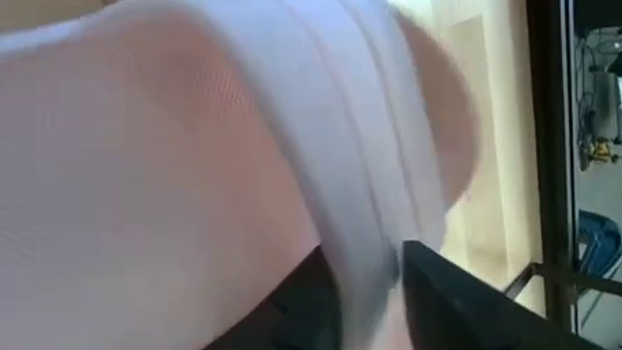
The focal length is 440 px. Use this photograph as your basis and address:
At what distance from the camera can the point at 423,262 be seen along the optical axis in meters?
0.089

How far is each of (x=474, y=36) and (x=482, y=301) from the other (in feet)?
0.690

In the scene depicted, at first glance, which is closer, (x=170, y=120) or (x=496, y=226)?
(x=170, y=120)

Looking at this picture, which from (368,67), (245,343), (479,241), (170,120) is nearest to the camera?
(245,343)

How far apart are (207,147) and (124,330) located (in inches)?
2.33

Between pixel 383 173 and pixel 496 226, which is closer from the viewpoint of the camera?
pixel 383 173

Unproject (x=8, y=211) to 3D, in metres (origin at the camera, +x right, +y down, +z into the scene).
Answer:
(-0.073, 0.009, 0.112)

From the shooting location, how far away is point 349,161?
9.6cm

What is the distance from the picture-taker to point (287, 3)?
9.5 centimetres

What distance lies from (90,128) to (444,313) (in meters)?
0.099

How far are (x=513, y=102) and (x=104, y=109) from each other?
0.834ft

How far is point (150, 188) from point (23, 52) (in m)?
0.045

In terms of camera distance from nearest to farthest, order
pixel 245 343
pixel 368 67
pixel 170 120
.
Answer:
1. pixel 245 343
2. pixel 368 67
3. pixel 170 120

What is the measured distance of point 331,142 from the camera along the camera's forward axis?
0.093m

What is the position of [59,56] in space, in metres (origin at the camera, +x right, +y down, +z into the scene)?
(-0.061, -0.029, 0.111)

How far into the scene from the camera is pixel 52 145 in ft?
0.378

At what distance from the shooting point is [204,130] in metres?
0.133

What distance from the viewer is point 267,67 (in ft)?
0.283

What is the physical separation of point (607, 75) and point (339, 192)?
2.760 metres

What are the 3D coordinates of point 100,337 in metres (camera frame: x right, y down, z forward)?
(-0.060, 0.046, 0.129)

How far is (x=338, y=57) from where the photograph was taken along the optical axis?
97 millimetres

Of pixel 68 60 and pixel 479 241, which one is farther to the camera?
pixel 479 241

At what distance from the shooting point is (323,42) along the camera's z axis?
0.311 feet
